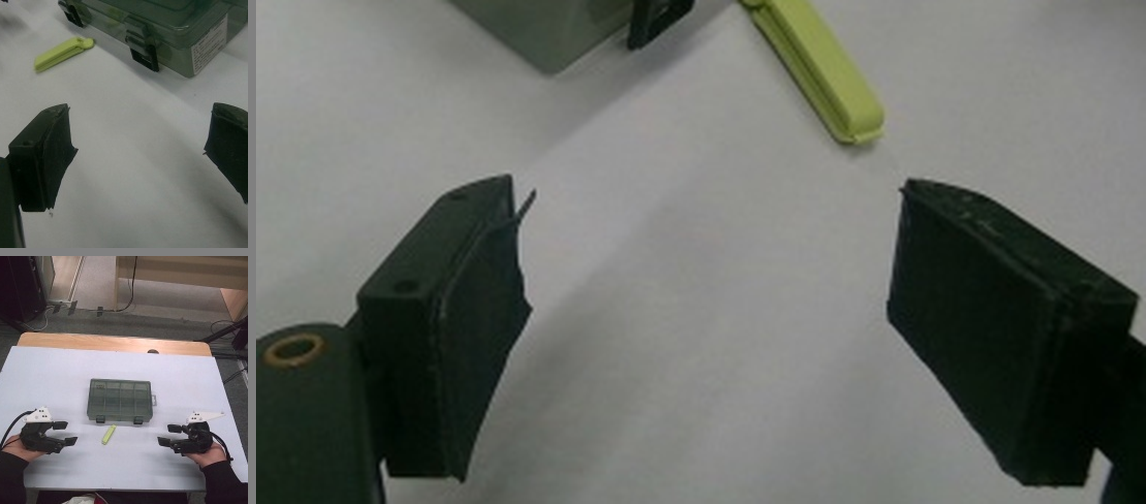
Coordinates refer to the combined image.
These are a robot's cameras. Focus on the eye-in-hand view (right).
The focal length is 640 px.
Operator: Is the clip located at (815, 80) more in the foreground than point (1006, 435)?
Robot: No
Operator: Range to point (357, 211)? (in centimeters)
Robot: Approximately 13.3 centimeters
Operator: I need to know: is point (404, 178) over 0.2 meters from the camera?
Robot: No
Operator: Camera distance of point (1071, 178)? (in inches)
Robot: Approximately 8.5 inches
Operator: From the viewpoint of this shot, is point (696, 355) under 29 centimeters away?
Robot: Yes
